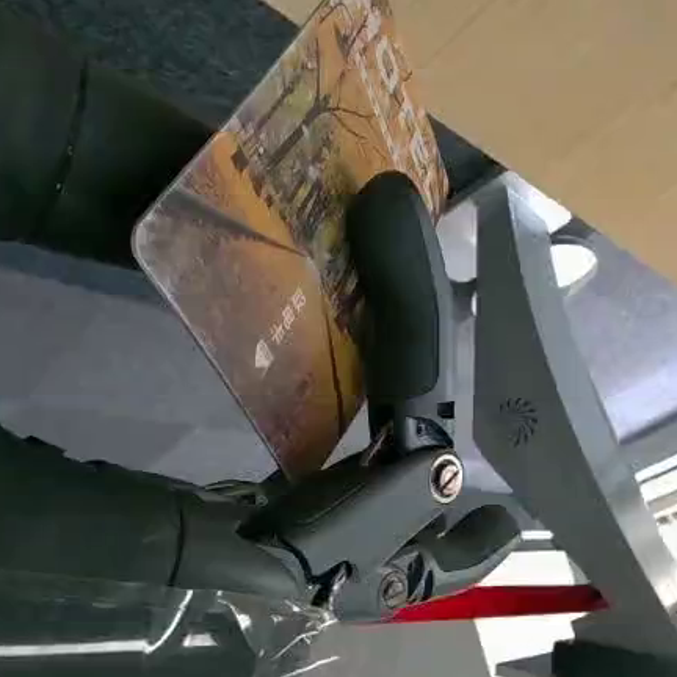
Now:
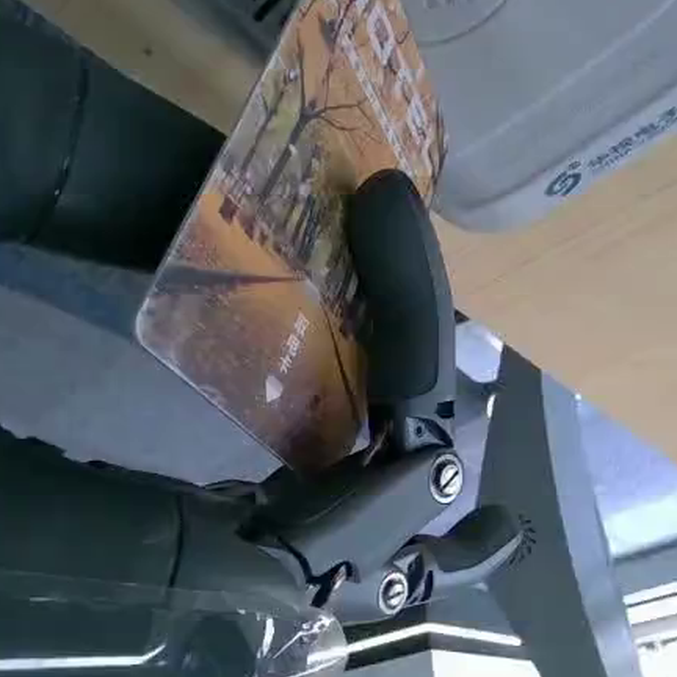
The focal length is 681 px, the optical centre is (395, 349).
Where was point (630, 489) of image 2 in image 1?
[624, 368]
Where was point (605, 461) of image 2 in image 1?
[596, 346]
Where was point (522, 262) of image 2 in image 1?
[455, 25]
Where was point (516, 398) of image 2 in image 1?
[498, 289]
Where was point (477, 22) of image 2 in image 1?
out of view
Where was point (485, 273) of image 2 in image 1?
[419, 45]
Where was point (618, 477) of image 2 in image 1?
[610, 358]
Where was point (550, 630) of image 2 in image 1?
[563, 501]
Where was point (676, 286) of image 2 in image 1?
[618, 38]
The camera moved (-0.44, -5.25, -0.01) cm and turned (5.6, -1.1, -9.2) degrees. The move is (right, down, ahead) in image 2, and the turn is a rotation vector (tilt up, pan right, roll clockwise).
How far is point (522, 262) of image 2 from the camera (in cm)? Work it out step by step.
Match in image 1: (455, 25)
Lens distortion: small
Corrected for the turn = (455, 25) rotated by (-5.6, 1.1, 9.2) degrees = (510, 116)
Parallax in y = 116 - 262 = -146 px
Pixels from centre = 116 - 349 = -233 px
Depth = (focal length * move down - pixels from centre * move ahead) / parallax = (681 * (-5.25) - (-233) * (-0.01)) / (-146) = (-3575.25 - 2.33) / (-146) = -3577.58 / (-146) = 24.5 cm
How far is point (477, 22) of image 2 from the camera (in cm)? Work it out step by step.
Match in image 1: out of view, so can't triangulate
Depth ≈ 14.6 cm
